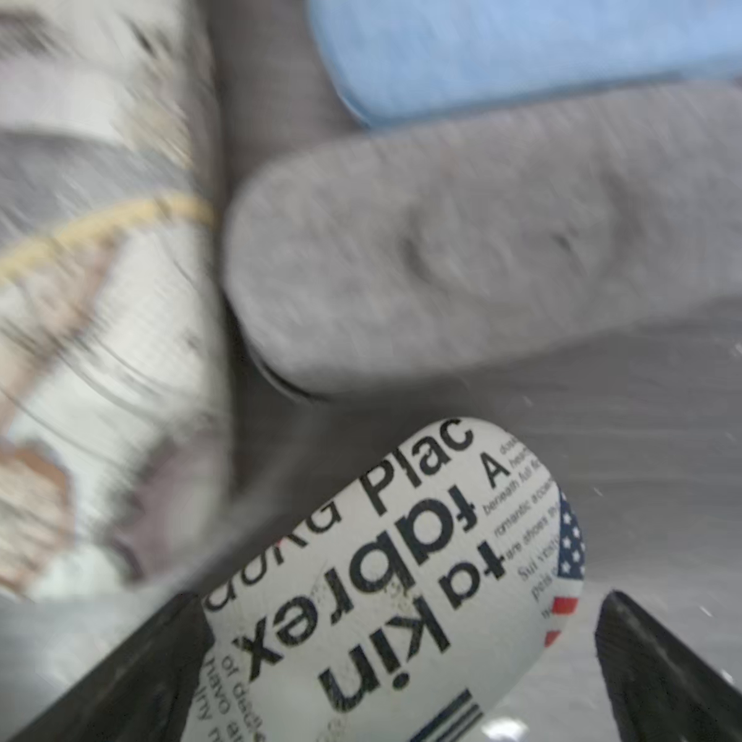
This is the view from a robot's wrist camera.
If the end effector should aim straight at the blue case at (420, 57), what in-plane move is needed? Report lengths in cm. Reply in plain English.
The sideways and vertical offset from the gripper's axis to the blue case is 0.0 cm to the right and 10.7 cm up.
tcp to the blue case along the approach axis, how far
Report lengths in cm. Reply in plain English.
The forward offset of the blue case from the gripper's fingertips along the tool axis is 5.9 cm.
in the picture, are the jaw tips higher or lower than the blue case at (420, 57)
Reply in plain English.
In the picture, the jaw tips appear lower than the blue case at (420, 57).
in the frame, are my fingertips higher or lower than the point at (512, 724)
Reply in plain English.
The fingertips are higher in the frame.
